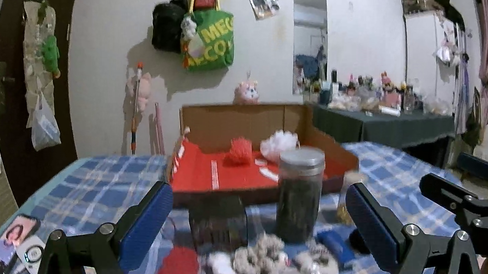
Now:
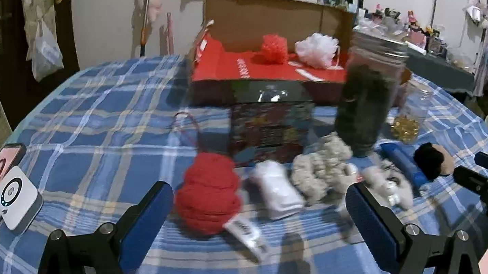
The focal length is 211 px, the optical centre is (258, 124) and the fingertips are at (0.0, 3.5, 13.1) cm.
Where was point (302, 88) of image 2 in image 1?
[240, 202]
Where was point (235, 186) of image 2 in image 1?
[196, 268]
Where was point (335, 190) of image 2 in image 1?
[266, 271]
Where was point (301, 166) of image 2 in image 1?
[239, 257]
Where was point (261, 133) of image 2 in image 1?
[212, 235]
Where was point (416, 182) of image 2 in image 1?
[342, 261]
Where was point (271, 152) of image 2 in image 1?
[223, 246]
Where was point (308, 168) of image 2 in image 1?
[244, 258]
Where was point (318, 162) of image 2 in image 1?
[251, 254]
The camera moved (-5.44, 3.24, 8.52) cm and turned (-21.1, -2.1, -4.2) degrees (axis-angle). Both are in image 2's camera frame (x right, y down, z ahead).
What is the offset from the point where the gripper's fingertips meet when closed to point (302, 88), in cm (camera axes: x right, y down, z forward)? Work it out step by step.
In image 1: (240, 202)
Lens distortion: small
Without the rotation = (240, 202) rotated by (21.1, 2.1, 4.2) degrees = (246, 120)
Shift in x = 246 − 302 = -56 px
Pixels from centre = 246 − 258 = -12 px
Depth = (focal length × move right − pixels from centre × move ahead) / shift = (211 × (-5.44) − (-12) × 8.52) / (-56) = (-1147.84 − (-102.24)) / (-56) = -1045.6 / (-56) = 18.7 cm
Right of the camera = (x − centre x) × depth / focal length = (302 − 258) × 18.7 / 211 = 3.9 cm
Down from the camera = (y − centre y) × depth / focal length = (88 − 124) × 18.7 / 211 = -3.2 cm
From the fingertips = (right, down, depth) − fingertips = (3.9, -3.2, 18.7) − (0.0, 3.5, 13.1) = (3.9, -6.7, 5.6) cm
Would closing now pinch that exact spot? no
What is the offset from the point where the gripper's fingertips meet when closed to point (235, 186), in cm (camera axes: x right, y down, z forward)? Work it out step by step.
In image 1: (196, 268)
Lens distortion: too large to triangulate
Depth ≈ 14.5 cm
Right of the camera = (x − centre x) × depth / focal length = (235 − 258) × 14.5 / 211 = -1.6 cm
Down from the camera = (y − centre y) × depth / focal length = (186 − 124) × 14.5 / 211 = 4.3 cm
From the fingertips = (right, down, depth) − fingertips = (-1.6, 4.3, 14.5) − (0.0, 3.5, 13.1) = (-1.6, 0.8, 1.4) cm
Would closing now pinch that exact spot? maybe
